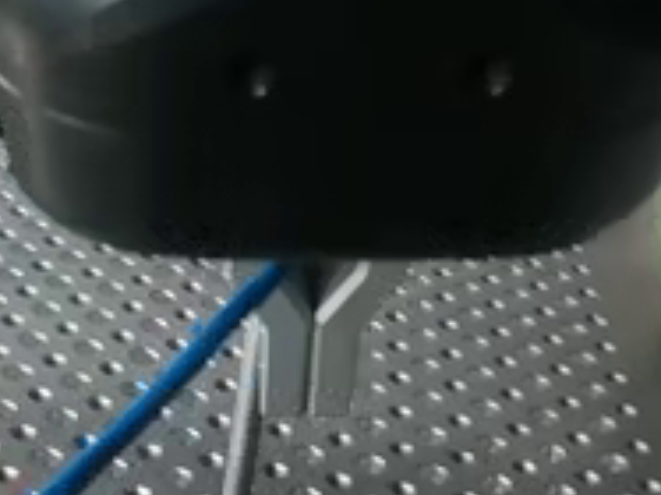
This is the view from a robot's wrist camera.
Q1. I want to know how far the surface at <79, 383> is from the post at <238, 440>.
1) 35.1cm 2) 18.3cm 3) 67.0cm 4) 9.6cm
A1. 4

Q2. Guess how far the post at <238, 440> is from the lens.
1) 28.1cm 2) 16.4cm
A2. 1

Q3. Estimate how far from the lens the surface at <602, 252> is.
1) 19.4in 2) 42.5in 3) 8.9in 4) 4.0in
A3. 1

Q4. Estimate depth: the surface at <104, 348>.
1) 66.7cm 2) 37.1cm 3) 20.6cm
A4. 2

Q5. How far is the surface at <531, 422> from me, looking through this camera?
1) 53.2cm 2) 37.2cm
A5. 2

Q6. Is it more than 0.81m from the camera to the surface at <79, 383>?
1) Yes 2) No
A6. 2

